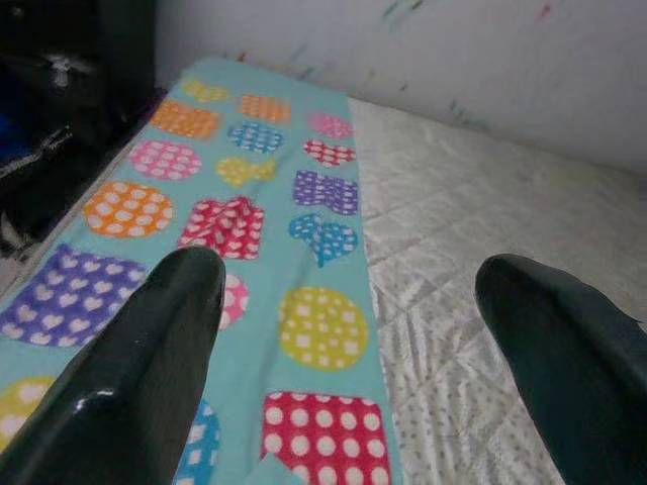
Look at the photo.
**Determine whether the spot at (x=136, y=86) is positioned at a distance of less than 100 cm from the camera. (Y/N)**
Y

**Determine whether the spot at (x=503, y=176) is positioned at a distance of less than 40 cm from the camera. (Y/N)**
N

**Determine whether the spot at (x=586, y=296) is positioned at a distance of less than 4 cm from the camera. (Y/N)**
N

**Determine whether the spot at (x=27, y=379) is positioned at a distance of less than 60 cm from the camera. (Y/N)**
Y

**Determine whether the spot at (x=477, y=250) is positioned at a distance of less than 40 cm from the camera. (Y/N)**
N

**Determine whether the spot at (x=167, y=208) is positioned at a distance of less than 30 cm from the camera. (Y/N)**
N

